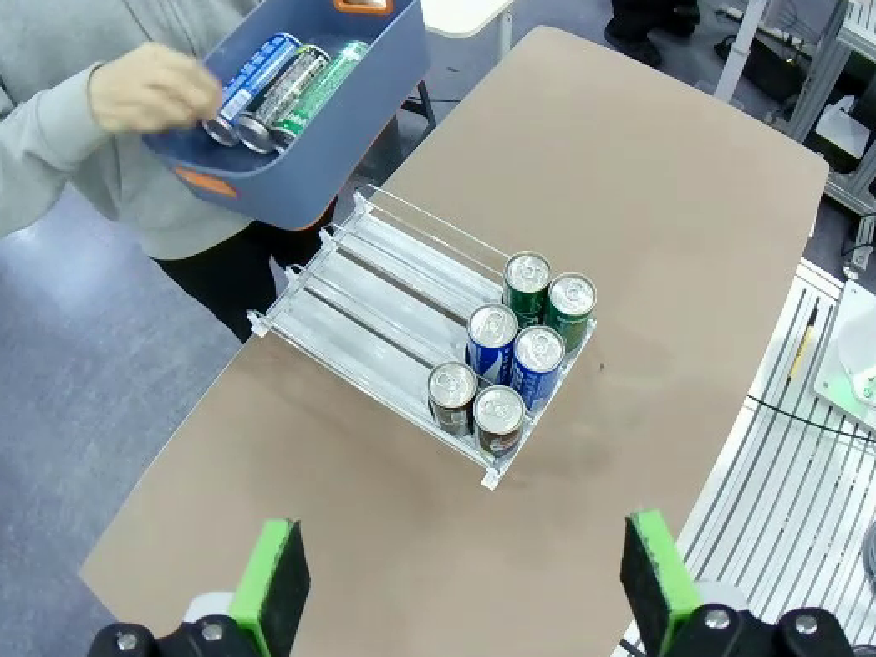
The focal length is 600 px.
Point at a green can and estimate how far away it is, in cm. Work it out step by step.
Pixel: (572, 293)
Edges: (547, 304), (588, 317)
Span in the image = sqrt((588 - 547)**2 + (317 - 304)**2) = 43 px
Real span ~ 4.6 cm
Distance = focal length * real span / span in the image = 600 * 4.6 / 43 = 64.2 cm
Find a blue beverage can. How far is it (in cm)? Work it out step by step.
Pixel: (494, 326)
Edges: (468, 344), (512, 344)
Span in the image = 512 - 468 = 44 px
Real span ~ 4.4 cm
Distance = focal length * real span / span in the image = 600 * 4.4 / 44 = 60.0 cm
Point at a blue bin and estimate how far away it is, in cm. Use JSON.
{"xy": [286, 191], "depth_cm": 54.1}
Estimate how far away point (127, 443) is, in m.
1.62
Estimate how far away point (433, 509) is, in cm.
67.9
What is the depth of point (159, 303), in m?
1.81
